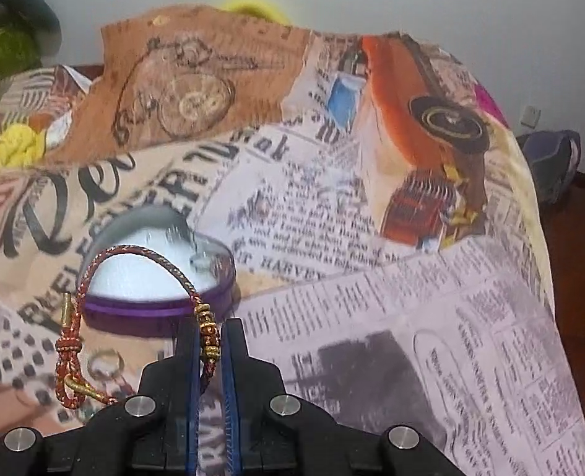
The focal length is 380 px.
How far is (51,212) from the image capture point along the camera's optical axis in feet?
1.00

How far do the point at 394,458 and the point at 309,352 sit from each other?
161 mm

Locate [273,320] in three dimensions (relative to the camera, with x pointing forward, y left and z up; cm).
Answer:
(24.1, 1.1, -5.2)

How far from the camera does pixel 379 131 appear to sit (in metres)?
0.56

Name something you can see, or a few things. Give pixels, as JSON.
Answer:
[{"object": "limp red-and-gold braided cord bracelet", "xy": [69, 346]}]

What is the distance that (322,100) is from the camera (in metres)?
0.55

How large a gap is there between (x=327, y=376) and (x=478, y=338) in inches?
4.35

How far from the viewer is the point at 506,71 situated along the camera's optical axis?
4.142ft

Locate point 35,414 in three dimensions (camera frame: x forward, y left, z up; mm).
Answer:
(156, 133, -98)

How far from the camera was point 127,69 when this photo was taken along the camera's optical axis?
0.57 m

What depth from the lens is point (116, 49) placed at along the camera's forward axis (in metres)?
0.60

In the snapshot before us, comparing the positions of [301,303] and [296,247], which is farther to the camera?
[296,247]

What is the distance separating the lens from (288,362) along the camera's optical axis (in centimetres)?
21.7

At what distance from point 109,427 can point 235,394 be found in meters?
0.03

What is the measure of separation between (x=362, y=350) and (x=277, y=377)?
0.15 meters

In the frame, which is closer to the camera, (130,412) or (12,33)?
(130,412)

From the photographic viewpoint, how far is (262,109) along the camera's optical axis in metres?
0.51

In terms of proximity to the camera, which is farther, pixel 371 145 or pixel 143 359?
pixel 371 145
